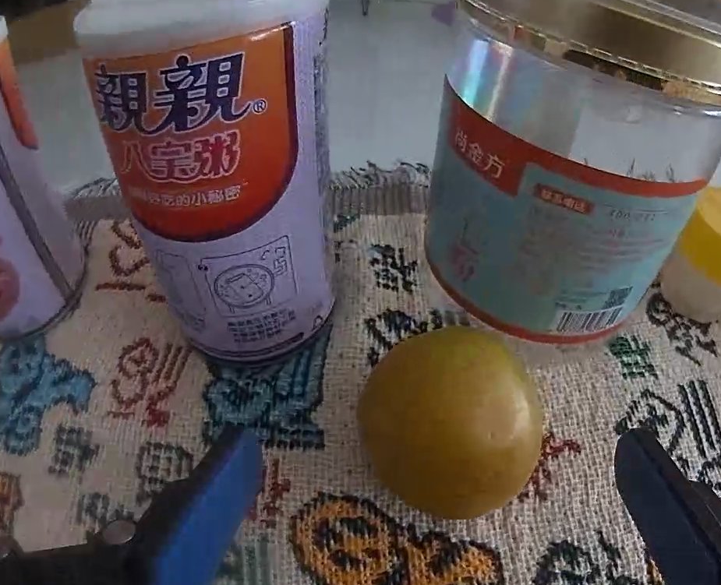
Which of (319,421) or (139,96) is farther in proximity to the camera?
(319,421)

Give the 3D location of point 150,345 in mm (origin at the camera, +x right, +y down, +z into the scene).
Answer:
(-82, 20, 174)

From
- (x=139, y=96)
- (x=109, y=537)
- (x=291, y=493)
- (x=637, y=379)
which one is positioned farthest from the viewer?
(x=637, y=379)

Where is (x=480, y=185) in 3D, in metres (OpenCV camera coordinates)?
(0.032, -0.029, 0.126)

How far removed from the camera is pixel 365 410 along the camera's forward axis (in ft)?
0.410

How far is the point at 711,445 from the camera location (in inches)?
5.43

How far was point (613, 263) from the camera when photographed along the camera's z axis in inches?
4.82

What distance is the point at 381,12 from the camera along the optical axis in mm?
1974

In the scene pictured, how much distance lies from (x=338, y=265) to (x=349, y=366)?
48mm

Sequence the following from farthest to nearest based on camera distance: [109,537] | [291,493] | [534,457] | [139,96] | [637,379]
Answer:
[637,379] > [291,493] > [534,457] > [139,96] > [109,537]

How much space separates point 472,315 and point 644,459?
8.3 centimetres

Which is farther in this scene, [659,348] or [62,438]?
[659,348]

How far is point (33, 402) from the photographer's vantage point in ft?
0.506

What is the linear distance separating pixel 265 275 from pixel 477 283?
0.214ft

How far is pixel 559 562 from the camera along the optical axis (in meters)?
0.119

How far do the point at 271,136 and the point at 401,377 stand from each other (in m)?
0.066

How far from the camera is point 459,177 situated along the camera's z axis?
13.2cm

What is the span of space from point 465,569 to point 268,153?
0.124 m

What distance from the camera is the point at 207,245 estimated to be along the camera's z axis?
122 millimetres

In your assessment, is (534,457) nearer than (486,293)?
Yes

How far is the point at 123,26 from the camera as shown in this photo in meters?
0.085

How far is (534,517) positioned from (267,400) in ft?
0.309

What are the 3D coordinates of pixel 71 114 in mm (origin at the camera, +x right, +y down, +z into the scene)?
(-1088, -639, 1454)
